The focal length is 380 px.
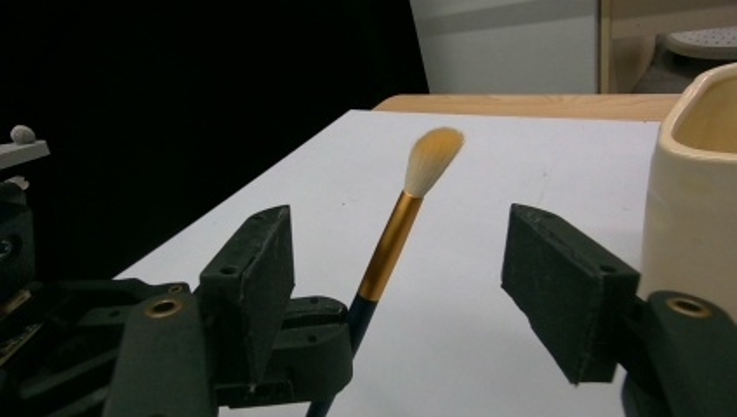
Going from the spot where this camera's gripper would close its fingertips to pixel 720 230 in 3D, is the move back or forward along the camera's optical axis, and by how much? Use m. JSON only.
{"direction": "forward", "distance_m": 0.030}

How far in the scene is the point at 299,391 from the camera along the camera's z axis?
0.11 m

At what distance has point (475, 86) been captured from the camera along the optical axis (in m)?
1.61

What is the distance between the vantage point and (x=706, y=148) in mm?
190

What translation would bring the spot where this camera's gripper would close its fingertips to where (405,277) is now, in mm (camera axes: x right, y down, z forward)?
(20, 46, 174)

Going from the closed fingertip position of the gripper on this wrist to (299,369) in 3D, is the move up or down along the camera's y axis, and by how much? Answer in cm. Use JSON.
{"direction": "down", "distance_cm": 4.1}

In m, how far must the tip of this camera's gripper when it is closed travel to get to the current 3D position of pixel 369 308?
0.03

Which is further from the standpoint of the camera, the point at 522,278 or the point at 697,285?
the point at 697,285

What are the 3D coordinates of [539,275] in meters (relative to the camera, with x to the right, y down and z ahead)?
(0.040, 0.016, 0.088)

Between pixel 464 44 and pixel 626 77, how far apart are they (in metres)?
0.62

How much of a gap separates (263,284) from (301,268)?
0.864ft

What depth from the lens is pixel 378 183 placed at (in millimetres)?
411

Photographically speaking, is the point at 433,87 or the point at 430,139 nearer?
the point at 430,139

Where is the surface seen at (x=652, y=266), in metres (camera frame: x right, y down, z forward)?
(0.135, 0.028, 0.177)

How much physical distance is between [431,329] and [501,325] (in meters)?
0.04

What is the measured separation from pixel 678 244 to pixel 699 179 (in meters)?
0.04

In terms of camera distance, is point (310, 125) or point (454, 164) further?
point (310, 125)

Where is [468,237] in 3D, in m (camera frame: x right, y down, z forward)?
(0.079, 0.023, 0.298)

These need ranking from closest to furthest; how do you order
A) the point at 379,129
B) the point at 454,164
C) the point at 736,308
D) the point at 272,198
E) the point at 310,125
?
1. the point at 736,308
2. the point at 454,164
3. the point at 272,198
4. the point at 379,129
5. the point at 310,125

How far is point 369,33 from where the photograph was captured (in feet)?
4.88

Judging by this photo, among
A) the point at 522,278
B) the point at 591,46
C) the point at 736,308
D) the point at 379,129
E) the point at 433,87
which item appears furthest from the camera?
the point at 433,87

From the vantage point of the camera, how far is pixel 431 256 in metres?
0.29

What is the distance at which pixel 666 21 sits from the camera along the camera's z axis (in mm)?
1114

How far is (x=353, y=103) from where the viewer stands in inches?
65.42

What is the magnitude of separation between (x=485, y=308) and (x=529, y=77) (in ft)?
4.72

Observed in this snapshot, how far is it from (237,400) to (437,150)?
92mm

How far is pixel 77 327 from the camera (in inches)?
4.82
